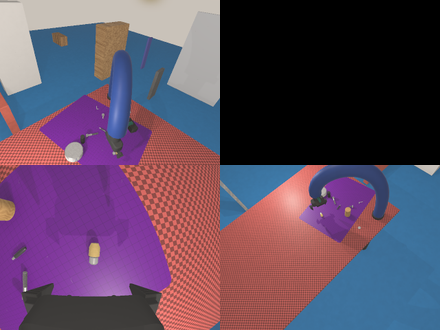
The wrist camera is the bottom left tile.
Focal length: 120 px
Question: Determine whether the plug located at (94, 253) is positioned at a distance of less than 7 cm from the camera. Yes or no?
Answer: No

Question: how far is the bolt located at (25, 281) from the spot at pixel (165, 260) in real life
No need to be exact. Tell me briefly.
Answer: Roughly 28 cm in a straight line.

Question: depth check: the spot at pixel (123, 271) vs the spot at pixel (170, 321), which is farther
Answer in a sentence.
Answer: The spot at pixel (170, 321) sits farther back.

